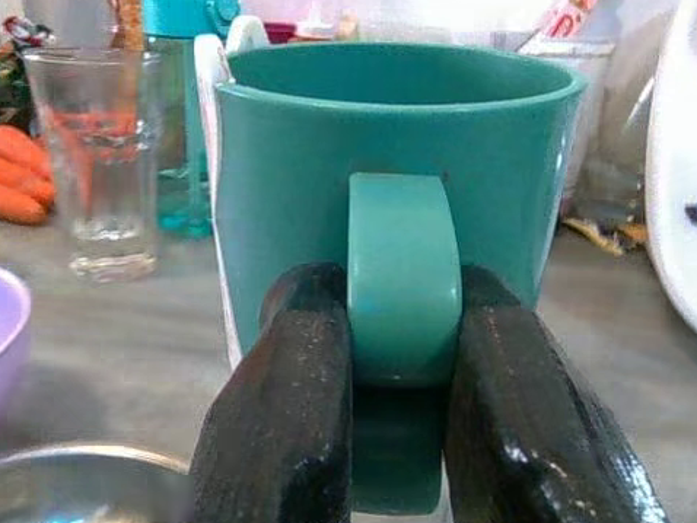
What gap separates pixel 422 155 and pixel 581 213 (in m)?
0.513

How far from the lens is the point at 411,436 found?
84mm

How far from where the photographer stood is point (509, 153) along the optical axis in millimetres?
104

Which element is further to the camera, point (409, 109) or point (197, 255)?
point (197, 255)

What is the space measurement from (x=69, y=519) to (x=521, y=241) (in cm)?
18.4

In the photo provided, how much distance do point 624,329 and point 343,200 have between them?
34.9cm

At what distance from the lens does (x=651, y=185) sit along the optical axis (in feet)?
1.233

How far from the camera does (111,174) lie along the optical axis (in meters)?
0.379

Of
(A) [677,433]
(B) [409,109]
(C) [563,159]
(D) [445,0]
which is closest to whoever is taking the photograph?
(B) [409,109]

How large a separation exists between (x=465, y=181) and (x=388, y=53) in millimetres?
85

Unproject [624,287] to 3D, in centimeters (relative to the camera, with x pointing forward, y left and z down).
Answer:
(45.2, -21.0, 2.0)

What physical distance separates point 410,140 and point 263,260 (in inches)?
1.58

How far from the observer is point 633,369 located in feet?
1.149

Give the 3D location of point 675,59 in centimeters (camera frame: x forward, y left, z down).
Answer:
(39.6, -21.9, -13.6)

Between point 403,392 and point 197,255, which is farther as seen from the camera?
point 197,255

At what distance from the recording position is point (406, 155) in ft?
0.314

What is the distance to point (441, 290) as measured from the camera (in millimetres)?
76

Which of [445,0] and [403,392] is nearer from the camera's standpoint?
[403,392]

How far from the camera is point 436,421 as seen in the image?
8.3 centimetres

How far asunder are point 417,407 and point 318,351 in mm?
22

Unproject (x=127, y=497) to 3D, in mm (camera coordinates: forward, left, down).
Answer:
(206, 78, 84)

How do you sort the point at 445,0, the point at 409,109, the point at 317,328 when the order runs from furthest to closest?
the point at 445,0
the point at 409,109
the point at 317,328

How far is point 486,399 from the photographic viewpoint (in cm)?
6.3
